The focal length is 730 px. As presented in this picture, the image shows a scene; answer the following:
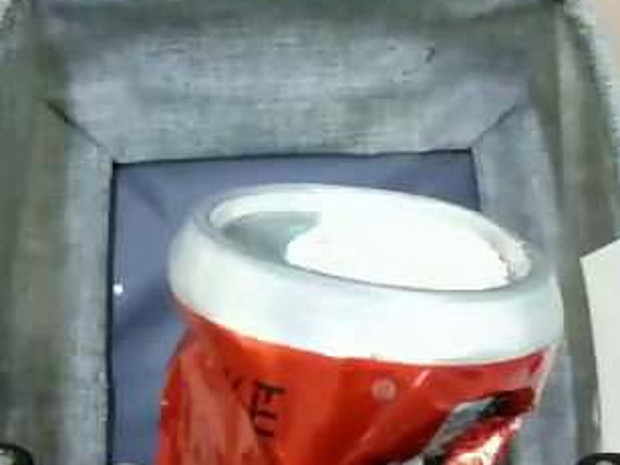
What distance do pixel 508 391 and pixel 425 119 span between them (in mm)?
237

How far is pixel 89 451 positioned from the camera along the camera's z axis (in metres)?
0.273

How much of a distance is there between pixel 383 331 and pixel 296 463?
0.021 meters

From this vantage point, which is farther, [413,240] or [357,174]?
[357,174]

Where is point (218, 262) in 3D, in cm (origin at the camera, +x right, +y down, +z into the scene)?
(-1.3, 0.4, 10.3)

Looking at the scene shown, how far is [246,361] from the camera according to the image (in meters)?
0.097

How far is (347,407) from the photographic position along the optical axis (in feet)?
0.305

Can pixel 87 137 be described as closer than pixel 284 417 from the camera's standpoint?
No

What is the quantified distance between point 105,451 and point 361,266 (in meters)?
0.199

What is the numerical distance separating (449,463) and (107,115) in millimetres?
240

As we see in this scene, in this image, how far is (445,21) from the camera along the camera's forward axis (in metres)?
0.274

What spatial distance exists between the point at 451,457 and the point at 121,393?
0.219 meters

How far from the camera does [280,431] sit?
0.311ft

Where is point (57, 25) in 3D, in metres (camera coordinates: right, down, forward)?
(-0.093, -0.078, 0.252)

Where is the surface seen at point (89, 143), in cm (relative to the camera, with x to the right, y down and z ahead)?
(-9.7, -3.9, 31.0)

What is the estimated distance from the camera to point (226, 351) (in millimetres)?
100

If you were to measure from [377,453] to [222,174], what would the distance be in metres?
0.251

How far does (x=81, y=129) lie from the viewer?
11.97 inches

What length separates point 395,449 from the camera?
0.097 meters

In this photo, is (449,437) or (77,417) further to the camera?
(77,417)

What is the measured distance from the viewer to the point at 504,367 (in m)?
0.100
